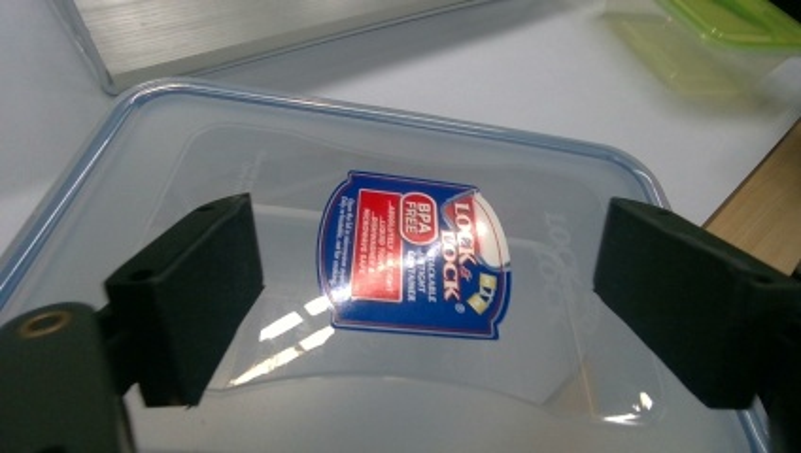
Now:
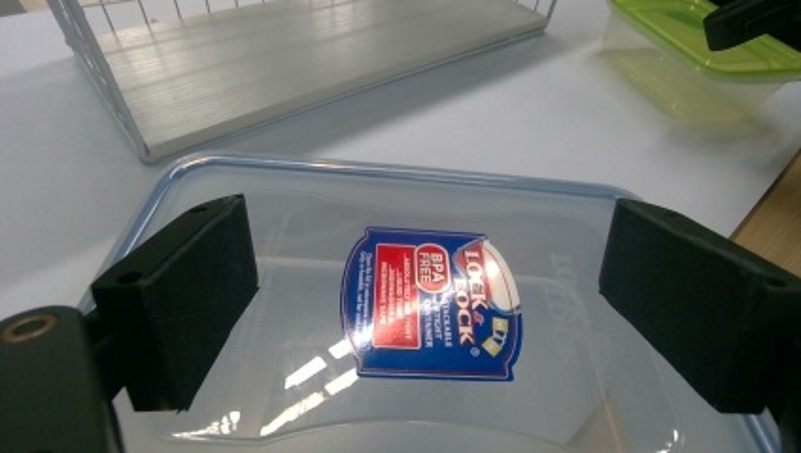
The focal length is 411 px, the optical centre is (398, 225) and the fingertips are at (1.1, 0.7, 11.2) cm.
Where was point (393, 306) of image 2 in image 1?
[375, 256]
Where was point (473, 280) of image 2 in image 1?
[461, 233]
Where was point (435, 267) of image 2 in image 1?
[422, 217]
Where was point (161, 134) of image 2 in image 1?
[126, 63]
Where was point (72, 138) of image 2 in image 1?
[20, 58]
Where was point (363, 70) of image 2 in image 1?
[354, 11]
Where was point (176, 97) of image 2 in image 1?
[144, 22]
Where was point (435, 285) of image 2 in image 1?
[421, 237]
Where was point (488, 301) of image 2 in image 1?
[476, 256]
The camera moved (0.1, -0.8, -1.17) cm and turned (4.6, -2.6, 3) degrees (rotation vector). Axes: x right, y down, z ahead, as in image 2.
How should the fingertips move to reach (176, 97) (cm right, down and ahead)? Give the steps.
Same point in image 1: (144, 22)
Lens distortion: small
With the camera's turn undone = (144, 22) rotated by (-4.6, 2.6, -3) degrees = (168, 78)
Disparity in y = 78 − 97 = -19 px
Pixels from centre = 78 − 225 = -147 px
Depth = (focal length × move down − pixels from centre × move ahead) ÷ disparity = (411 × (-0.8) − (-147) × (-1.17)) ÷ (-19) = (-328.8 − 171.99) ÷ (-19) = -500.79 ÷ (-19) = 26.4 cm
Right of the camera ≈ -14.4 cm
Down from the camera ≈ -8.4 cm
Offset = (right, down, depth) − fingertips = (-14.4, -8.4, 26.4) − (1.1, 0.7, 11.2) = (-15.5, -9.1, 15.2) cm
Would closing now pinch that exact spot? no
